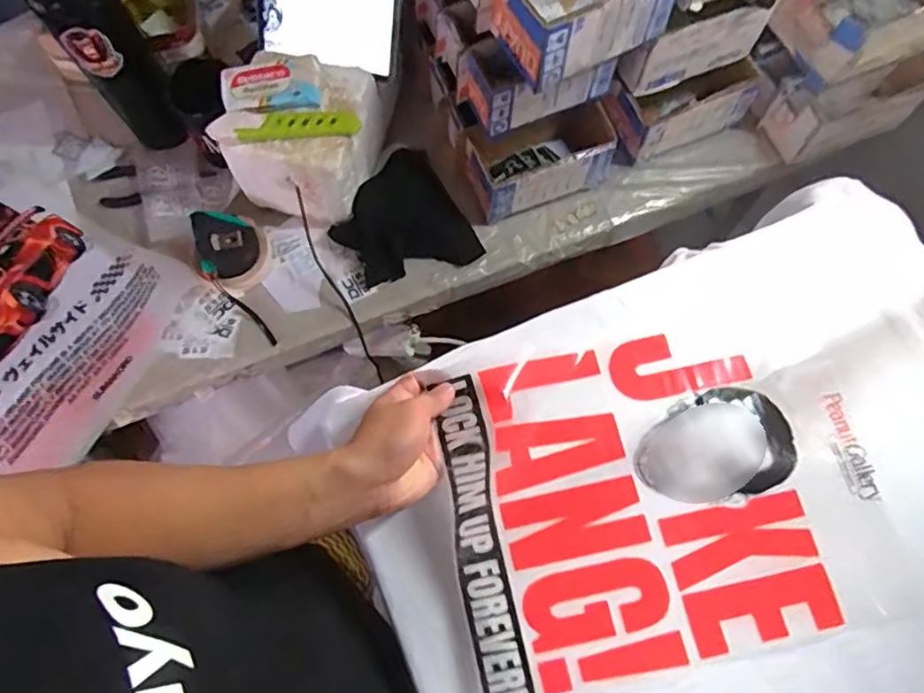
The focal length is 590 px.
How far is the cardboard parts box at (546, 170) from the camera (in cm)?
70.0
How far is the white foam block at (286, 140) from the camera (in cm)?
69.2
